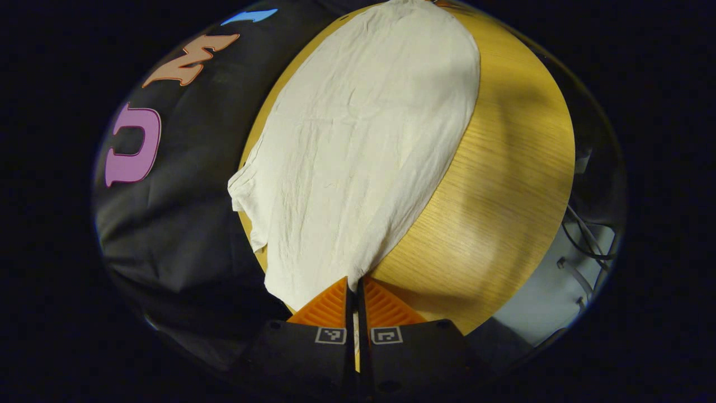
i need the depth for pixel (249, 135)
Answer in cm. Its depth is about 49.3 cm.
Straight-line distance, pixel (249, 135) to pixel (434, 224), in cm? Around 64.0 cm.
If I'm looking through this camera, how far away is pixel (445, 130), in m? Roughly 0.091 m.
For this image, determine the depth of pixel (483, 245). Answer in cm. Pixel (483, 245) sits about 8.1 cm away.
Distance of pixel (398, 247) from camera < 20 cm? Yep.
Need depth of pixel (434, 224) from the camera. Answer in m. Pixel (434, 224) sits about 0.102 m away.
